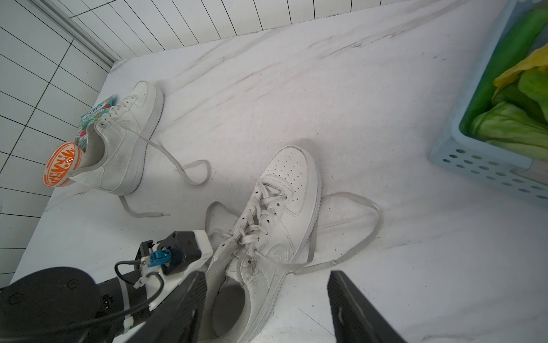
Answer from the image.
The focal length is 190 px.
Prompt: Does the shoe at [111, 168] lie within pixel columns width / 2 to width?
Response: No.

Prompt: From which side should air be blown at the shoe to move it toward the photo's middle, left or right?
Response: Left.

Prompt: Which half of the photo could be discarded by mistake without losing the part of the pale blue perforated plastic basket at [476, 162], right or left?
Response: Left.

